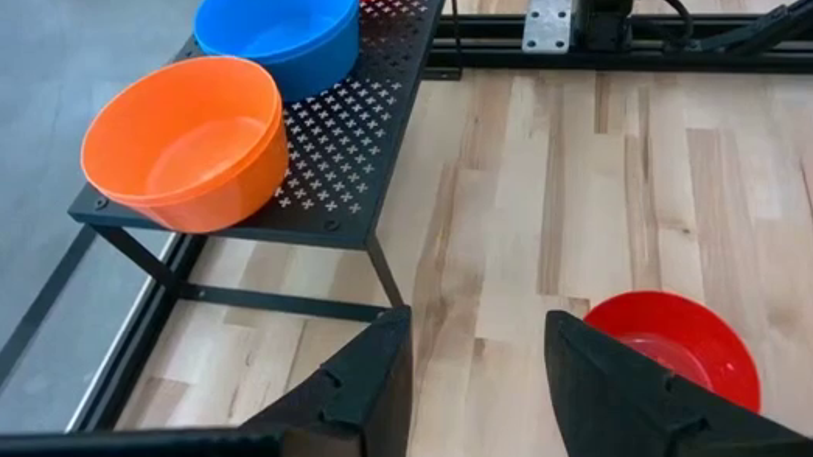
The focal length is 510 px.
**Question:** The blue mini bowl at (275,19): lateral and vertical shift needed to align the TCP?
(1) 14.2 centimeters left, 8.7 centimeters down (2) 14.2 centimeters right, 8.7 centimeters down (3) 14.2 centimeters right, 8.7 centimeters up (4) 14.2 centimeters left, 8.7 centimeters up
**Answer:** (4) 14.2 centimeters left, 8.7 centimeters up

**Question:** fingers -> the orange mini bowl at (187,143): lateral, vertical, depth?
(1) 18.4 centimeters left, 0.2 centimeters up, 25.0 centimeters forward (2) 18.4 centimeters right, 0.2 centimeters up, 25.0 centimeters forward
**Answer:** (1) 18.4 centimeters left, 0.2 centimeters up, 25.0 centimeters forward

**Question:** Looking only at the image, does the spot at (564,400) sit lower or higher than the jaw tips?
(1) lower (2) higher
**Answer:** (1) lower

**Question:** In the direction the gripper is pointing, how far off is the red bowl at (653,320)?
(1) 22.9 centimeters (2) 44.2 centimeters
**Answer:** (1) 22.9 centimeters

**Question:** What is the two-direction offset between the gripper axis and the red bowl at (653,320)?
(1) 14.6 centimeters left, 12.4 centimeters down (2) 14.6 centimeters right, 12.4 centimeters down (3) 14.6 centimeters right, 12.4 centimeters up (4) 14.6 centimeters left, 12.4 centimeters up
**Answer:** (2) 14.6 centimeters right, 12.4 centimeters down

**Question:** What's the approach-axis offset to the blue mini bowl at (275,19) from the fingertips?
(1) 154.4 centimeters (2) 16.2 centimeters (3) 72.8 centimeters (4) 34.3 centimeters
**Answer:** (4) 34.3 centimeters

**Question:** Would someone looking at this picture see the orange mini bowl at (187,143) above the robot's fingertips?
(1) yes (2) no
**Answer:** (1) yes

